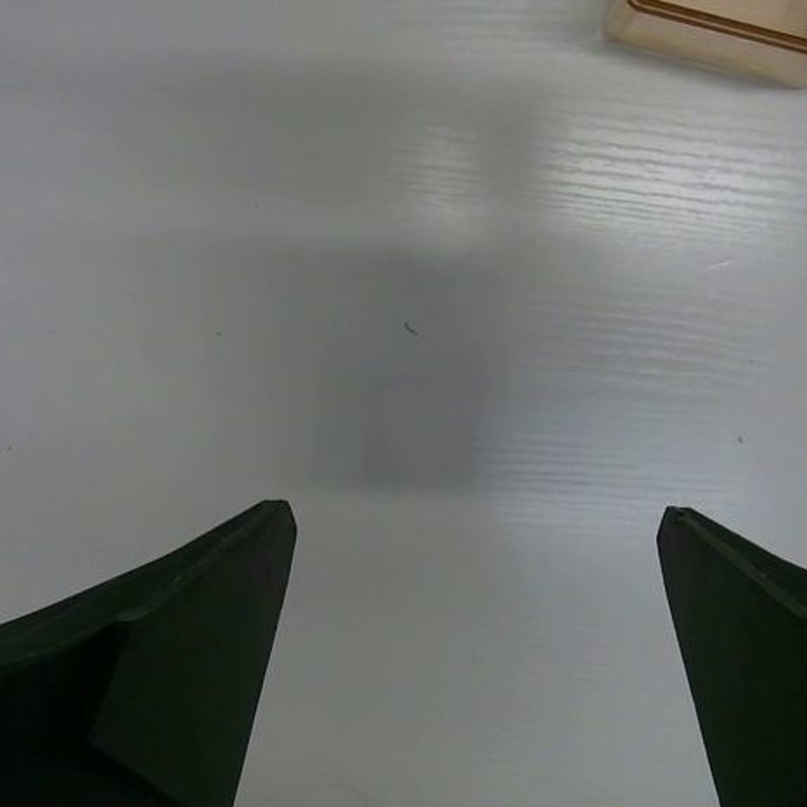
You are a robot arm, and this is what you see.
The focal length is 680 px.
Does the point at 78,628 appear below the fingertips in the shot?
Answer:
Yes.
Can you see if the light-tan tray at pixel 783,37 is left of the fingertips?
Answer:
No.
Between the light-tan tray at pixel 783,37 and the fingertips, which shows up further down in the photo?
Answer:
The fingertips.
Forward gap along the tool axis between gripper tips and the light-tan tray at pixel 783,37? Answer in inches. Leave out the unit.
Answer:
4.1
